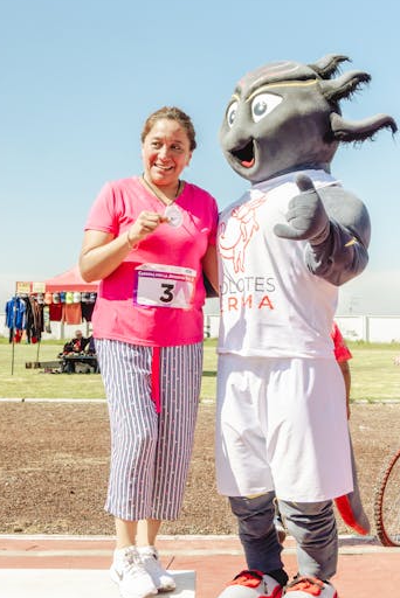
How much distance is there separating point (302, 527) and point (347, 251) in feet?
3.37

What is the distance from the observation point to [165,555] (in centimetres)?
474

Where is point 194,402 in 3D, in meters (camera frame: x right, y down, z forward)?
(-0.02, 0.41, 3.36)

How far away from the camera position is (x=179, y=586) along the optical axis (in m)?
3.19

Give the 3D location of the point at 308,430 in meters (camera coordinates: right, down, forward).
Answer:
(0.39, 0.48, 3.11)

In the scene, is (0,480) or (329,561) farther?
(0,480)

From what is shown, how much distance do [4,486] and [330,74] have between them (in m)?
4.58

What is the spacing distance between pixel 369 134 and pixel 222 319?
3.16ft

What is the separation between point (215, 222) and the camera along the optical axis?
11.7ft

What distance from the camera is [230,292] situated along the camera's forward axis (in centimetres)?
334

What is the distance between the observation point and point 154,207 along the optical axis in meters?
3.35

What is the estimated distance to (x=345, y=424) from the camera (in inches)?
130

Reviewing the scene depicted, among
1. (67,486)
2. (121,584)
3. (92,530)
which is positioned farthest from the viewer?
(67,486)

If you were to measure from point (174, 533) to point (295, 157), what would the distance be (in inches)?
114

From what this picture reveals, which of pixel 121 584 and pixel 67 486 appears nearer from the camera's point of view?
pixel 121 584

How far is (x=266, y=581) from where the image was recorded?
329cm

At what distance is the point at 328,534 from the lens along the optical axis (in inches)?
126

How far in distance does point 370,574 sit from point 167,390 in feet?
6.31

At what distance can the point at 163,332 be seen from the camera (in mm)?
3256

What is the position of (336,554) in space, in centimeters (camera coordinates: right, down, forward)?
(52, 97, 326)

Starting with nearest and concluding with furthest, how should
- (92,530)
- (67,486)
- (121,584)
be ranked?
1. (121,584)
2. (92,530)
3. (67,486)

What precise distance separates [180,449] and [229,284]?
26.3 inches

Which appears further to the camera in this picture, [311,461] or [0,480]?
[0,480]
